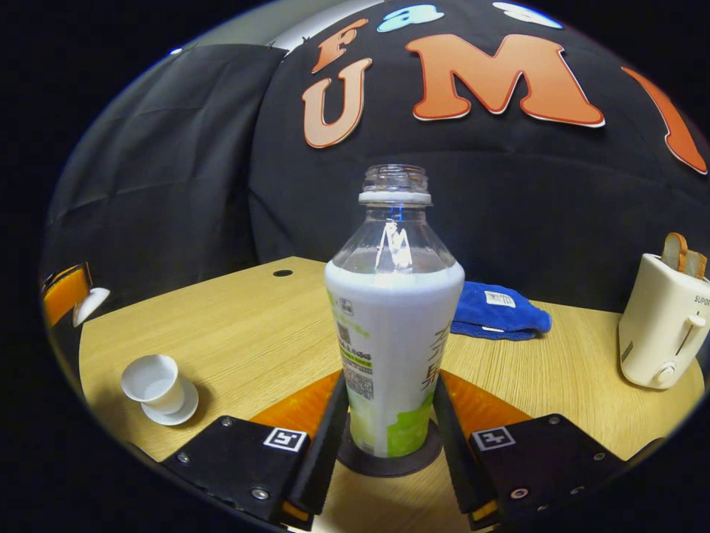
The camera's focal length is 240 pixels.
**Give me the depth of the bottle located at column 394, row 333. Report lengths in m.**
Roughly 0.077 meters from the viewpoint.

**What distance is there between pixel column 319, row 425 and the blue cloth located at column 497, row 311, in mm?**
281 millimeters

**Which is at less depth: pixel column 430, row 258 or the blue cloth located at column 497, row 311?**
That would be pixel column 430, row 258.

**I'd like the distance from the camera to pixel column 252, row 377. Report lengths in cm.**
Approximately 22.6 centimeters.

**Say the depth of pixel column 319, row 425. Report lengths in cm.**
8.1 centimeters, roughly.

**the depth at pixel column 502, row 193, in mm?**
It's 306 millimeters away.

